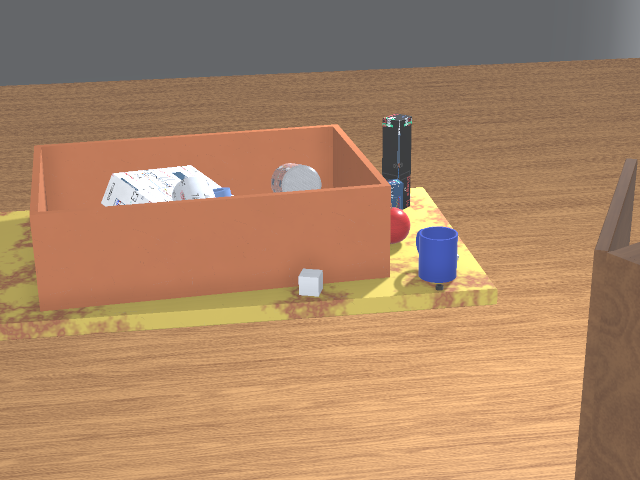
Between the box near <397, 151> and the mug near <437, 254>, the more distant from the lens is the box.
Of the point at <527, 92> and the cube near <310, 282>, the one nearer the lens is the cube near <310, 282>.
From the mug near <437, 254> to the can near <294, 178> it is 0.30 meters.
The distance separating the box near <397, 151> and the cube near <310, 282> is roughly 0.45 meters.
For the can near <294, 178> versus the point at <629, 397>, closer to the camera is the point at <629, 397>.
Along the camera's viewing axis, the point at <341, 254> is 1.93 meters out.
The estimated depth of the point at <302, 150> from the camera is 2.26 meters.
